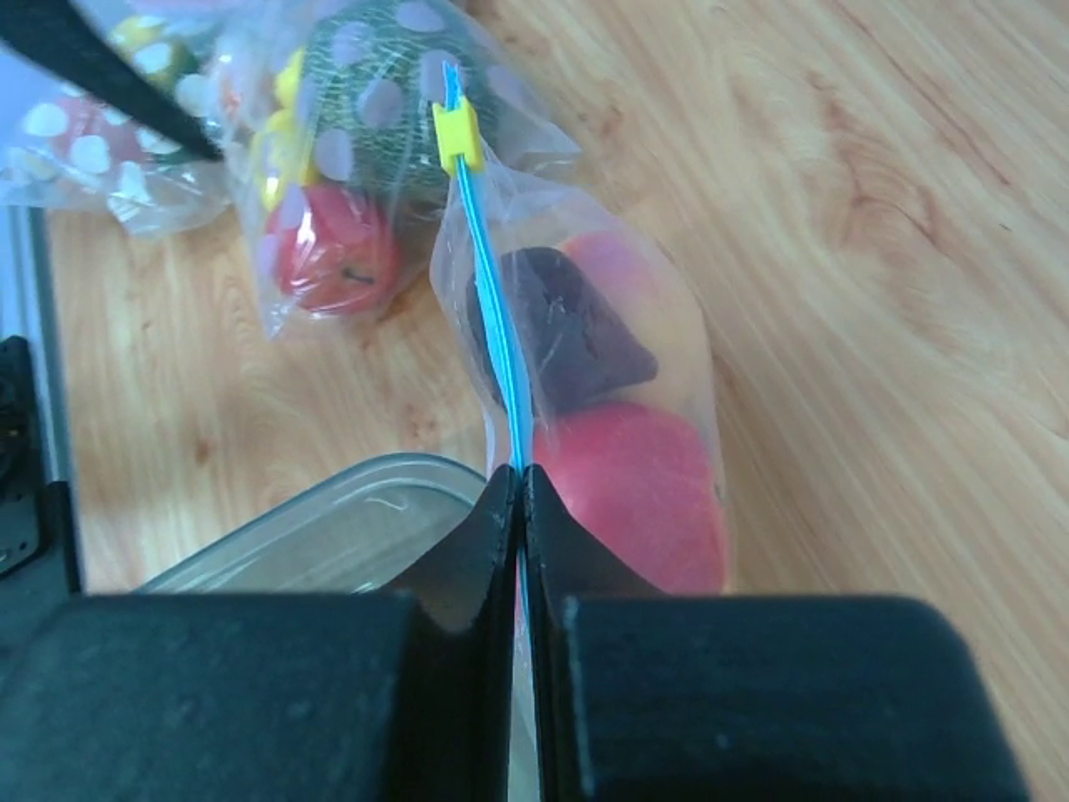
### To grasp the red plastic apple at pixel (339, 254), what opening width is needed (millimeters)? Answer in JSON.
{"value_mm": 65}

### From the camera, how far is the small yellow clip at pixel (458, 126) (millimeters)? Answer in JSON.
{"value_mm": 131}

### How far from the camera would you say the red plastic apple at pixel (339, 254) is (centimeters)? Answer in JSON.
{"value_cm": 36.2}

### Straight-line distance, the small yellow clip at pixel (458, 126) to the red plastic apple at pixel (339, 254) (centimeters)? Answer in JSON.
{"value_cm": 24.9}

